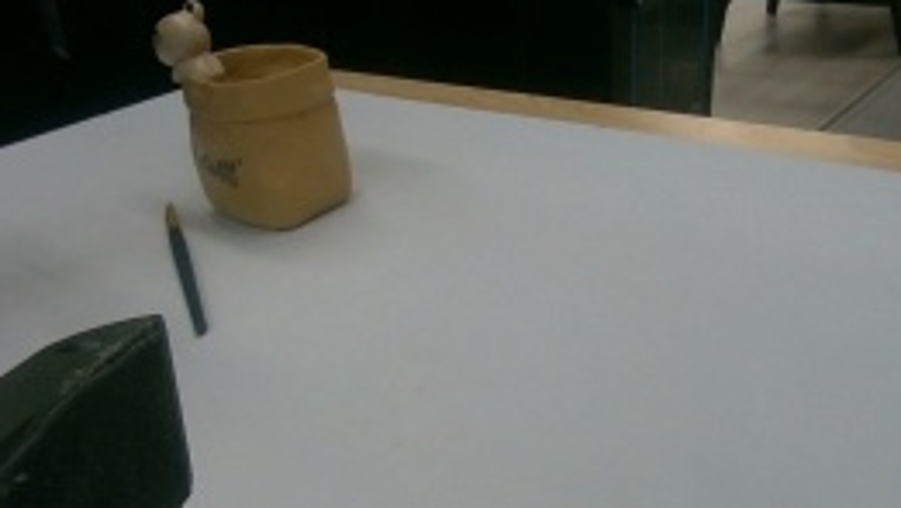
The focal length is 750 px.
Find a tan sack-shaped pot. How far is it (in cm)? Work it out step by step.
Position in the image: (274, 136)
Endpoints: (191, 132), (331, 84)
Apparent size = sqrt((331 - 191)**2 + (132 - 84)**2) = 148 px
Real size ~ 7.5 cm
Distance = focal length * real size / apparent size = 750 * 7.5 / 148 = 38.0 cm
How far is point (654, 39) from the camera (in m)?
1.747
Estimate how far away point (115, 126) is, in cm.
59.1
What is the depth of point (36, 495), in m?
0.063
